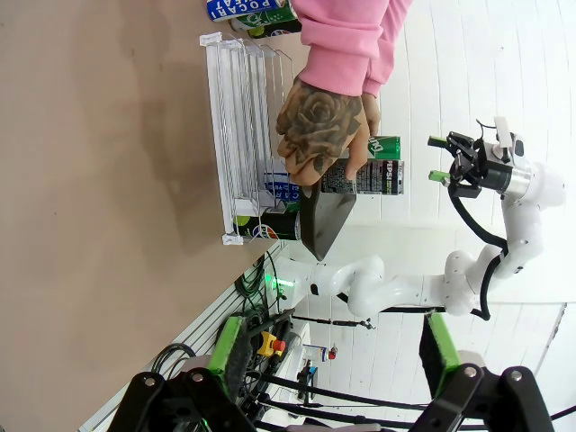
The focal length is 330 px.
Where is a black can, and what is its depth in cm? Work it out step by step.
Position in the image: (273, 225)
Endpoints: (267, 238), (268, 212)
Span in pixels = √((268 − 267)² + (238 − 212)²) = 26 px
Actual span ≈ 4.7 cm
Depth = focal length × actual span / span in pixels = 330 × 4.7 / 26 = 59.7 cm
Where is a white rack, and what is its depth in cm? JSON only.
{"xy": [250, 76], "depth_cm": 63.7}
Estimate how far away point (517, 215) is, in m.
0.562
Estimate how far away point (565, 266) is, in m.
1.661
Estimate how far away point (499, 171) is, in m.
0.515
